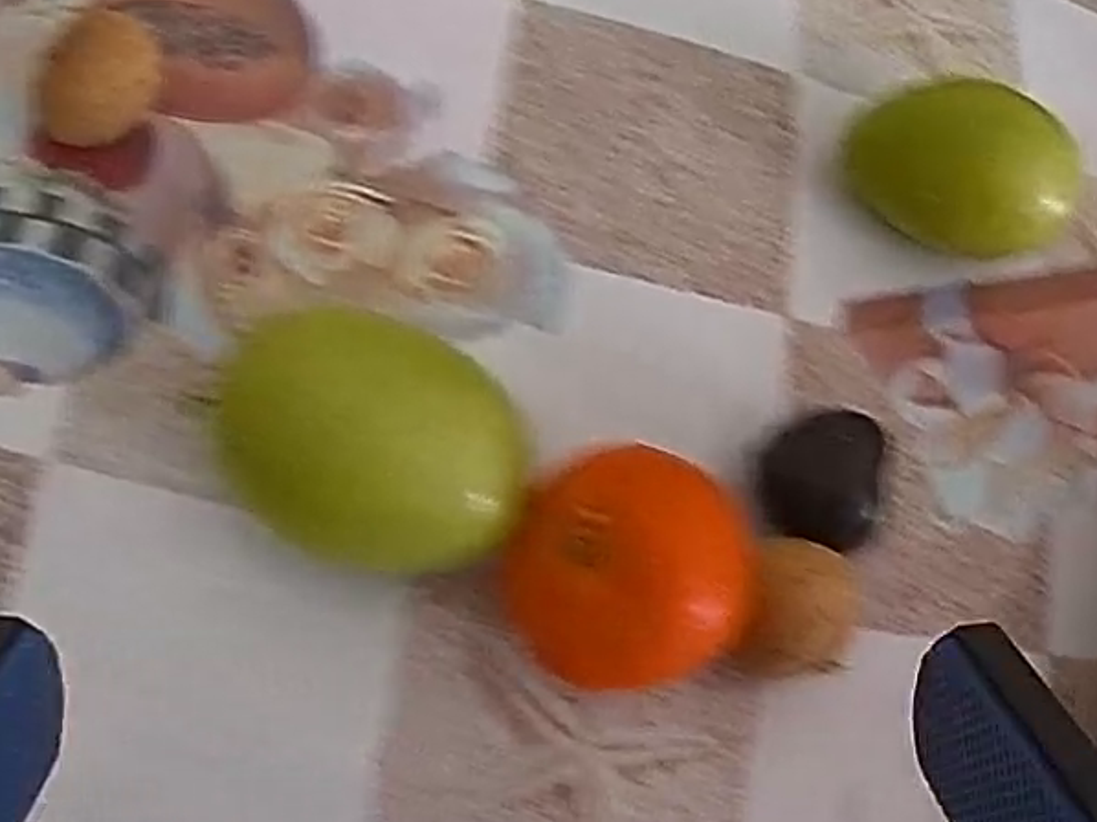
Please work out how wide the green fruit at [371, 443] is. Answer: 4.8 cm
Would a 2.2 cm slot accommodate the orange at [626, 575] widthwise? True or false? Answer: False
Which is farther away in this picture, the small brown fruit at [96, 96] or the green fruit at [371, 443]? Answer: The small brown fruit
